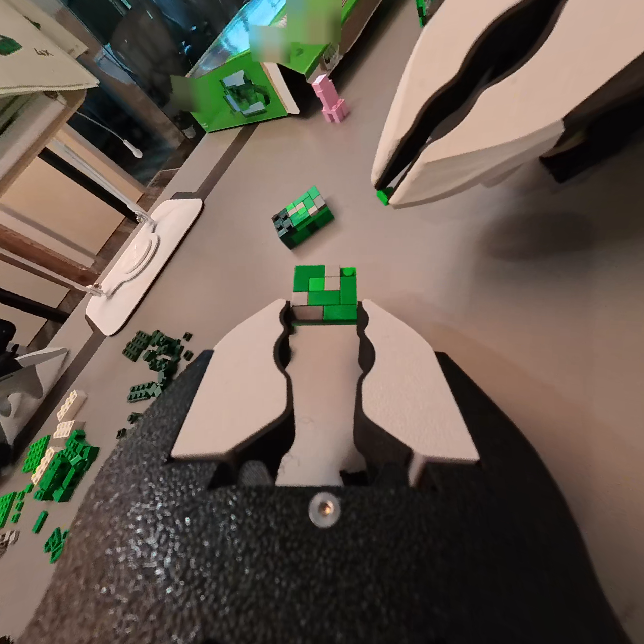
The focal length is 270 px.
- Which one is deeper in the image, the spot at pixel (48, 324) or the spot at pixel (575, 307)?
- the spot at pixel (48, 324)
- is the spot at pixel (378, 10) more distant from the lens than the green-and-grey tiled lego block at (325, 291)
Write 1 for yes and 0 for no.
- 1
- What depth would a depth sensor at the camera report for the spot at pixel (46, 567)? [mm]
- 221 millimeters
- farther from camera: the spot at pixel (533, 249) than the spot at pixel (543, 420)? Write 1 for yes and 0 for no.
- 1
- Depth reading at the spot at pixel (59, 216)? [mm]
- 2734 millimeters
